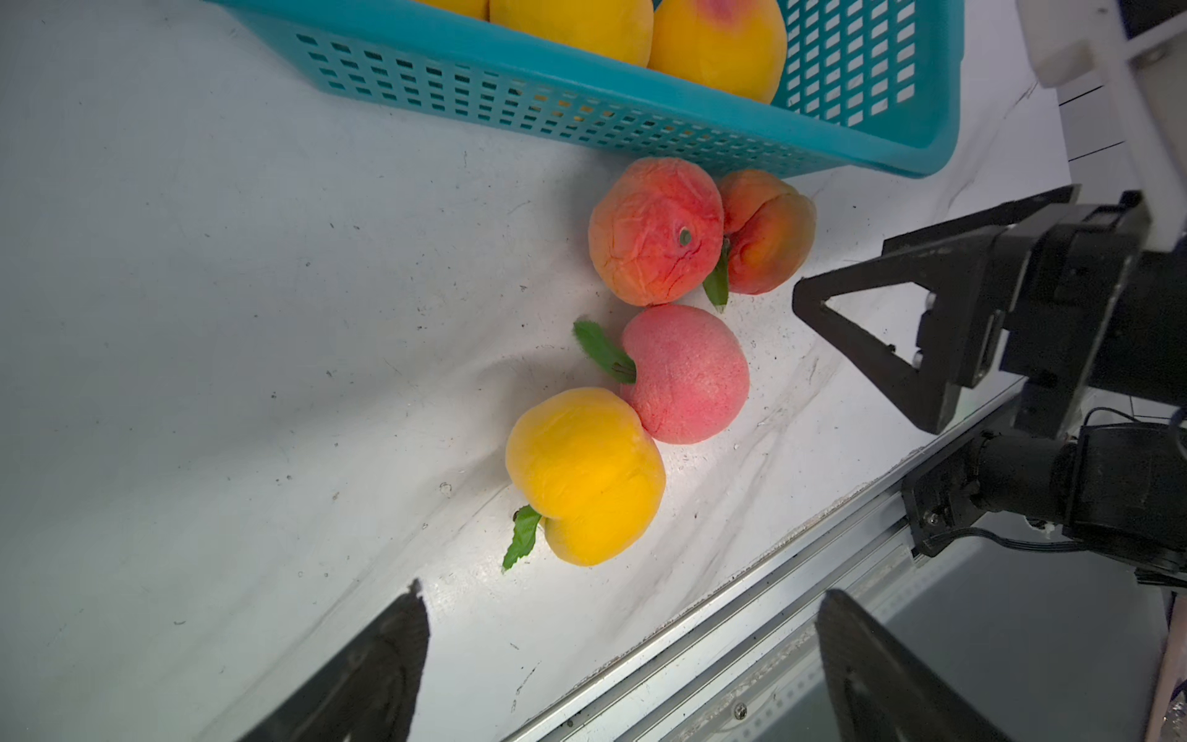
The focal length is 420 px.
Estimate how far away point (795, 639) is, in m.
0.314
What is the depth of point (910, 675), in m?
0.067
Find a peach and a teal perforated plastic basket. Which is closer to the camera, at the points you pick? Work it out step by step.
Peach: pixel (657, 217), depth ≈ 19.1 cm
Teal perforated plastic basket: pixel (867, 101), depth ≈ 24.1 cm
Comparison: 19.1 < 24.1
Closer: peach
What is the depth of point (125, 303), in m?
0.176
